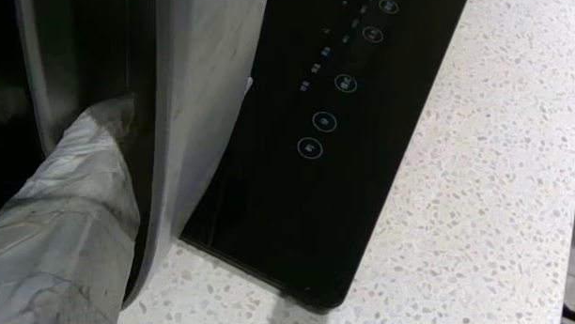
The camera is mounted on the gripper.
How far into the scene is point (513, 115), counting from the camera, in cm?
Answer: 35.3 cm.
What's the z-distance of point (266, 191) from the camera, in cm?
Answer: 28.1 cm.
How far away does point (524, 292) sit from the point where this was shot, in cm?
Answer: 28.2 cm.
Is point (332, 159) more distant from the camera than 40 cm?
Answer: No.
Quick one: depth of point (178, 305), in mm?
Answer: 250 mm.
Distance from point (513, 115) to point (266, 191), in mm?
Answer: 165 mm.
